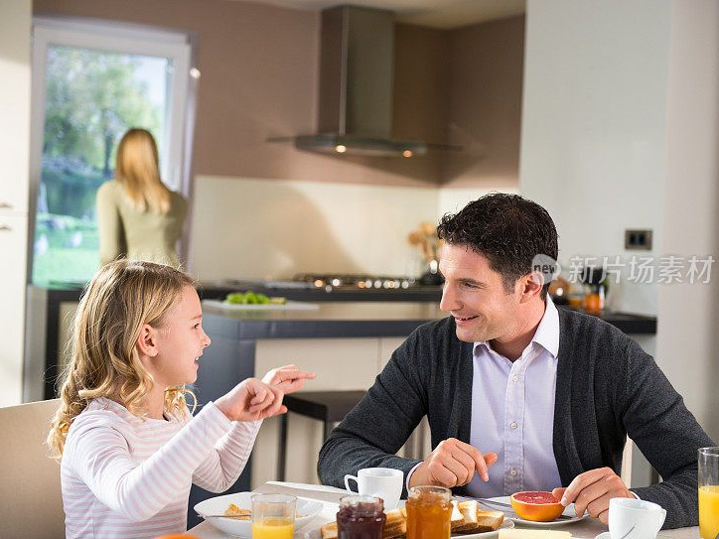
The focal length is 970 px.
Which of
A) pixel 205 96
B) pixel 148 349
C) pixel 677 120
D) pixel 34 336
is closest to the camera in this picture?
pixel 148 349

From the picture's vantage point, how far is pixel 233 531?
1359 millimetres

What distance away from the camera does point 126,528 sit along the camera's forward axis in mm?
1511

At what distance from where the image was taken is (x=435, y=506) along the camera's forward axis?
1252 mm

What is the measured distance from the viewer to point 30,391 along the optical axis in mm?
4547

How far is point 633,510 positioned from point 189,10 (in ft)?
15.1

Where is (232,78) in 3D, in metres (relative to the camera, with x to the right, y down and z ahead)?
(-0.72, -1.08, 5.49)

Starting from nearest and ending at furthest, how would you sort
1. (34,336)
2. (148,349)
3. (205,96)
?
(148,349) < (34,336) < (205,96)

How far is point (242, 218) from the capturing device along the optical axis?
5.53 m

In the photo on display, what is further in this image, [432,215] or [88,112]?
[432,215]

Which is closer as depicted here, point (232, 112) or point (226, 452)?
point (226, 452)

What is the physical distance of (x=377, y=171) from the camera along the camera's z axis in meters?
5.99

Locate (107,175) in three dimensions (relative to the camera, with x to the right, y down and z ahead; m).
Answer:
(-1.36, -0.51, 5.23)

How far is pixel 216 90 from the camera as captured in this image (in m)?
5.44

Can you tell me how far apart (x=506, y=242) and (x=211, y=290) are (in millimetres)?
3052

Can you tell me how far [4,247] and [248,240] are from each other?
1.54 meters

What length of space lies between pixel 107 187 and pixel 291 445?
201 centimetres

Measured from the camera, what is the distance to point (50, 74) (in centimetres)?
505

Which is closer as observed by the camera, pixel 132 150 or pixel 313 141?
pixel 132 150

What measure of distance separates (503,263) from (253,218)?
3.84 m

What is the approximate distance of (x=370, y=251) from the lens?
5.96m

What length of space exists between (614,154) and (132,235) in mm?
2278

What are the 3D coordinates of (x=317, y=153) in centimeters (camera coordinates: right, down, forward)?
(-25, -70, 579)
